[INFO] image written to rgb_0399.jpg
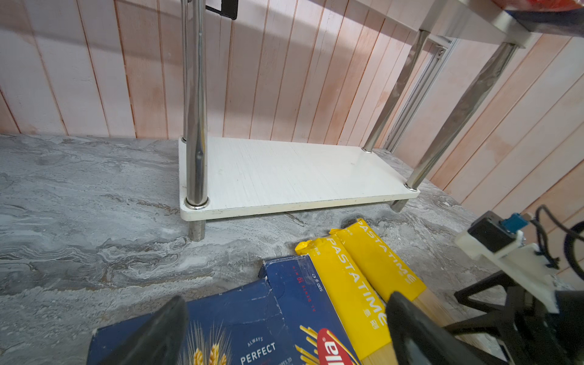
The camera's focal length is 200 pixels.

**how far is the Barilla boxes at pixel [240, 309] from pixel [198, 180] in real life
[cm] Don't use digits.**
Fourteen centimetres.

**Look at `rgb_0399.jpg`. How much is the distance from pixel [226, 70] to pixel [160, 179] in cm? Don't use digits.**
Twenty-eight centimetres.

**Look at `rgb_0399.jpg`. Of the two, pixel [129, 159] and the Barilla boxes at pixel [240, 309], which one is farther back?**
Pixel [129, 159].

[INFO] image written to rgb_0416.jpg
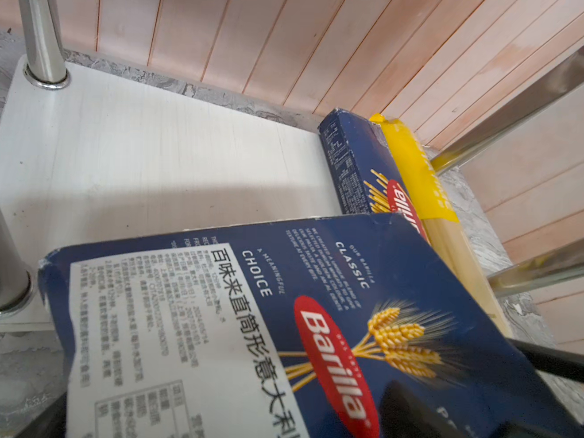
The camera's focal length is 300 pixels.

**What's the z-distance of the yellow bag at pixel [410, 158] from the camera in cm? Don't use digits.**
Thirty-eight centimetres.

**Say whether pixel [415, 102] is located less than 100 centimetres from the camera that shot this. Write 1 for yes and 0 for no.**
1

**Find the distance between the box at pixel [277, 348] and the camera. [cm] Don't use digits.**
Ten centimetres.

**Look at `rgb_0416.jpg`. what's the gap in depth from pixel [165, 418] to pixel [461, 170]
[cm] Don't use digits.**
Sixty-eight centimetres.

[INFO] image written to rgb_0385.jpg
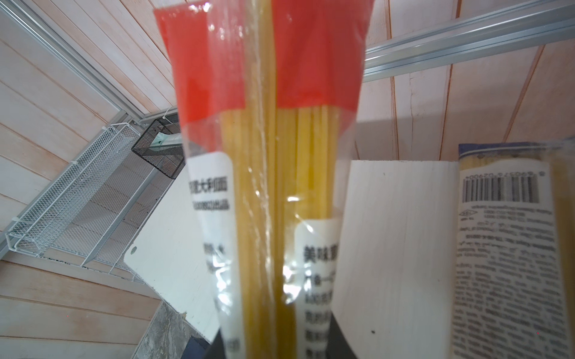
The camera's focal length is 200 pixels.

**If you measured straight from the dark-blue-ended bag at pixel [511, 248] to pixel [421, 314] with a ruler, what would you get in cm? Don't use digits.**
Six centimetres.

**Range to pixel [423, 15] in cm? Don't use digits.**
Twenty-three centimetres.

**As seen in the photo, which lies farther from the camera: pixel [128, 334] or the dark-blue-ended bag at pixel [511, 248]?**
Pixel [128, 334].

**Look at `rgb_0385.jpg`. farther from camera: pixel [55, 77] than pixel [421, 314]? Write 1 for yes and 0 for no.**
1

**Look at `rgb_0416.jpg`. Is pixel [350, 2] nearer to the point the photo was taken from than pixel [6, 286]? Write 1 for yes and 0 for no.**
0

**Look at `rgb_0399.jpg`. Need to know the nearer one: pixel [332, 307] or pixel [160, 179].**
Pixel [332, 307].

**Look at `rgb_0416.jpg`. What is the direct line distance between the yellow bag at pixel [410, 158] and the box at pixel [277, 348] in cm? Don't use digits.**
Thirty-three centimetres.

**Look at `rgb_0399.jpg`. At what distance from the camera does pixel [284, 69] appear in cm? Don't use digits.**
Fifty-two centimetres.

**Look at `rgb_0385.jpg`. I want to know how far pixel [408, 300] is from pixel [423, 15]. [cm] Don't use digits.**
Twenty-nine centimetres.

